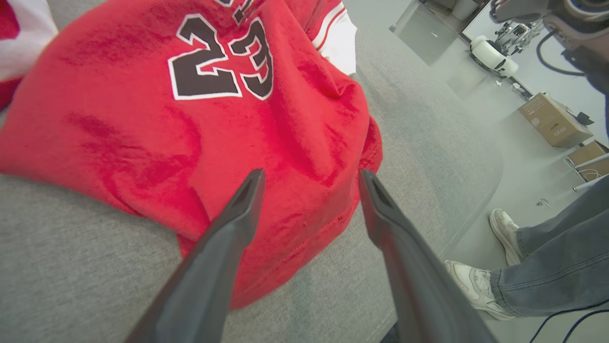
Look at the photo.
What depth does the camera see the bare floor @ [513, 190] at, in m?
Looks like 1.204 m.

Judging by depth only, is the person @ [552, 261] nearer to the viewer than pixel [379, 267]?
no

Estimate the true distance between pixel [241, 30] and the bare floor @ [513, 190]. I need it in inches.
Approximately 61.6 in.

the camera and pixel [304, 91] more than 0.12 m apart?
yes

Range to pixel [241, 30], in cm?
It's 20.4 cm away.

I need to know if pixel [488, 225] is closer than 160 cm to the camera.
yes

